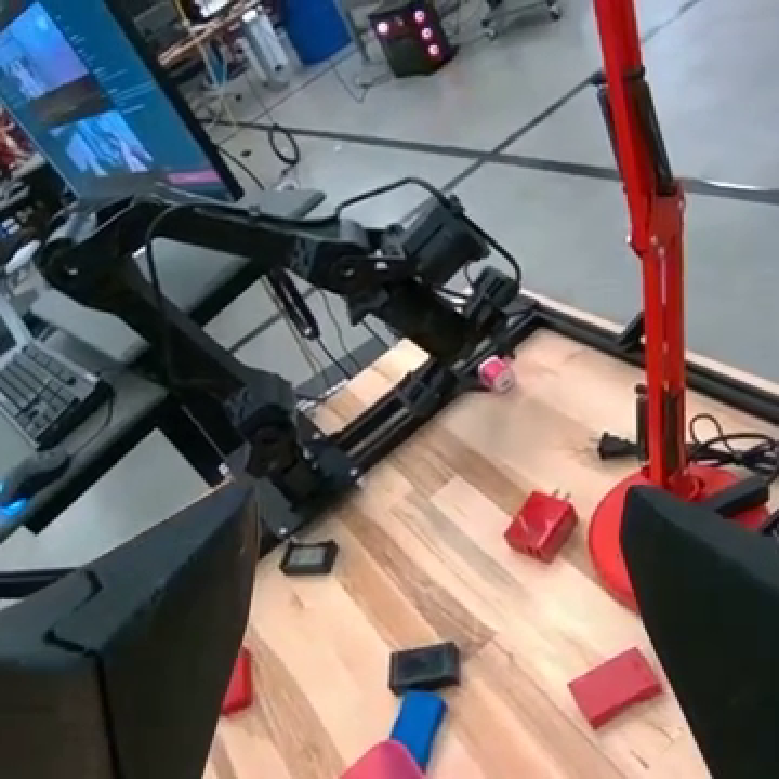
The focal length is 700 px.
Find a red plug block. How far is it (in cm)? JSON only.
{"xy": [542, 522], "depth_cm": 65.9}
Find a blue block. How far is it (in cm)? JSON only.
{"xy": [423, 704], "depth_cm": 58.9}
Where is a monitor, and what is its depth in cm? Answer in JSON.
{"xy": [57, 53], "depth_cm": 101.5}
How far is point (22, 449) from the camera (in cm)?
115.3
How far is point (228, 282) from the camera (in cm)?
119.1
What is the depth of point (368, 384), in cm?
98.4
